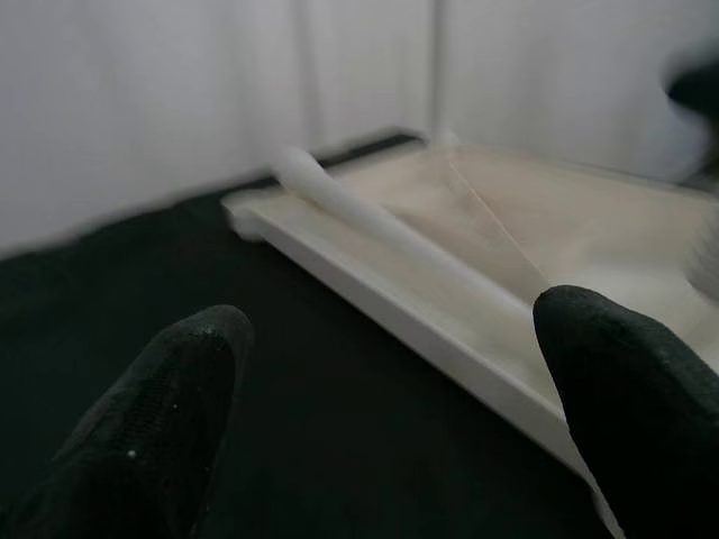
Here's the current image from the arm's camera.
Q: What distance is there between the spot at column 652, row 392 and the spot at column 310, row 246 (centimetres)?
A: 32.3
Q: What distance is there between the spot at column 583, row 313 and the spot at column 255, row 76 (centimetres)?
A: 72.5
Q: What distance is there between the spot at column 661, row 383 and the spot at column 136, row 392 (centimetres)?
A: 7.5
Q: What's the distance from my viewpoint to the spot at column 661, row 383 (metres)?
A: 0.064
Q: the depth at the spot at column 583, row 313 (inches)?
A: 3.2
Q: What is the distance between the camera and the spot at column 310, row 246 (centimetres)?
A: 37.5
